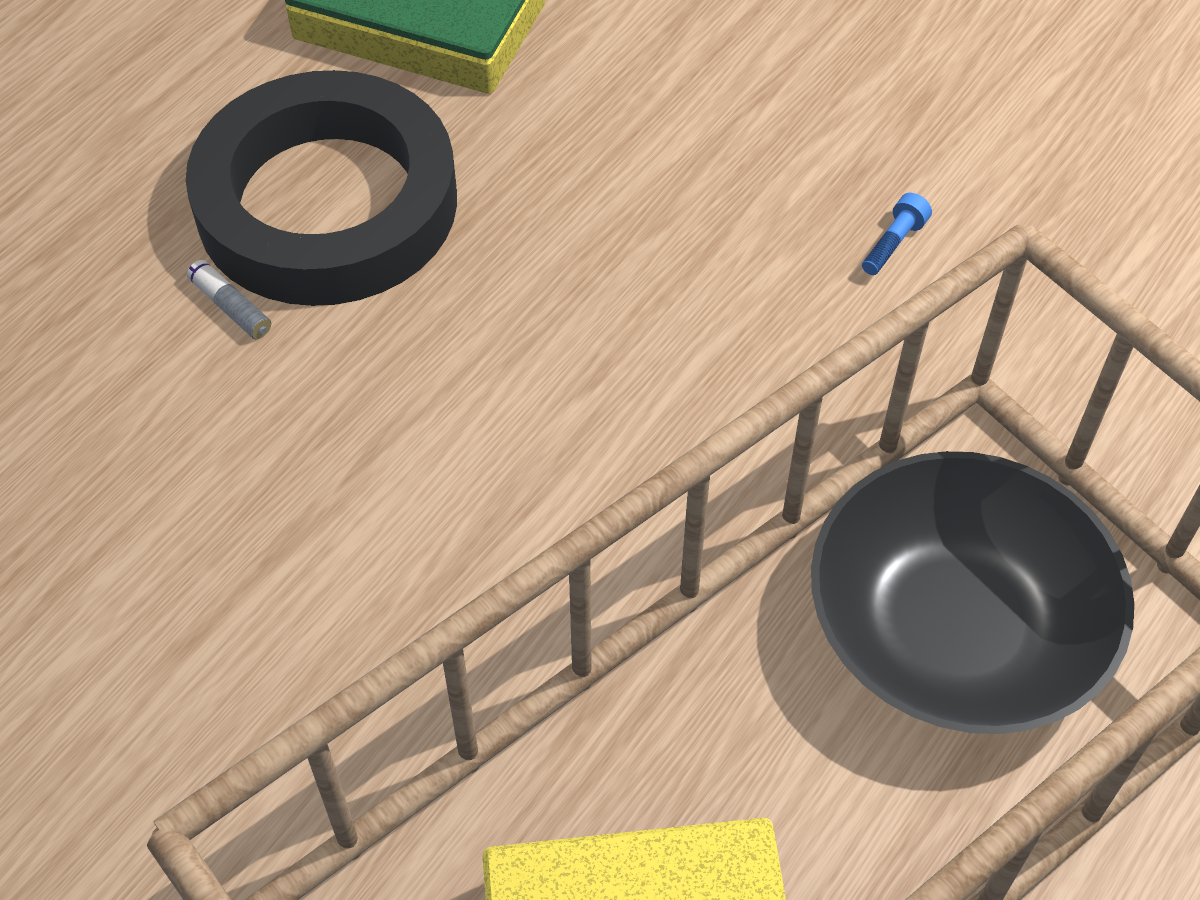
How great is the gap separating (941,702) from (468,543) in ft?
0.609

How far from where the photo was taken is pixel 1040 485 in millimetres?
641

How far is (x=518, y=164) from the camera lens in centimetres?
76.4

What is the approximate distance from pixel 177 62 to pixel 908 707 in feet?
1.491

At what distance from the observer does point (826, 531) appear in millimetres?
628

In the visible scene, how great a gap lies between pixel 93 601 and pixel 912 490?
0.310m

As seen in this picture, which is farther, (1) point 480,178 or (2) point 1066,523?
(1) point 480,178

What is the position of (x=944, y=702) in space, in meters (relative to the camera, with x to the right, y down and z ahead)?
(0.122, 0.090, 0.613)

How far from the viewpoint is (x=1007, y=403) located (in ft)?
2.226

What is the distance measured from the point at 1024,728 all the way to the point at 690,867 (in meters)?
0.126

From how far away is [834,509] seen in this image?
0.633 m

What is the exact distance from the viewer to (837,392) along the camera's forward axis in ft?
2.285

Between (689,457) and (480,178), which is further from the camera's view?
(480,178)

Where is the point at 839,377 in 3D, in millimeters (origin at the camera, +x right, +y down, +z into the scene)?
(80, -24, 577)

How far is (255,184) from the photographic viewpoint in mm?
758

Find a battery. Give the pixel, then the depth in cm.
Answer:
(229,299), 71.0 cm

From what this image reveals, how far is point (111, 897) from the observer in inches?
22.92
